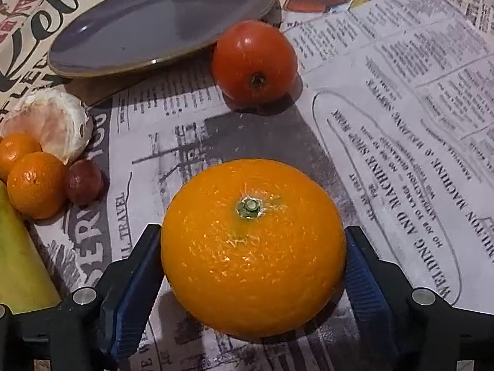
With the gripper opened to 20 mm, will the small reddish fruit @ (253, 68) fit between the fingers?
No.

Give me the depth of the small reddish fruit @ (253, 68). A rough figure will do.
165 mm.

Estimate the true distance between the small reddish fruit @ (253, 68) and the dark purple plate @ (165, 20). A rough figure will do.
141 mm.

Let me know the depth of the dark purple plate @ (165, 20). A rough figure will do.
261 mm.

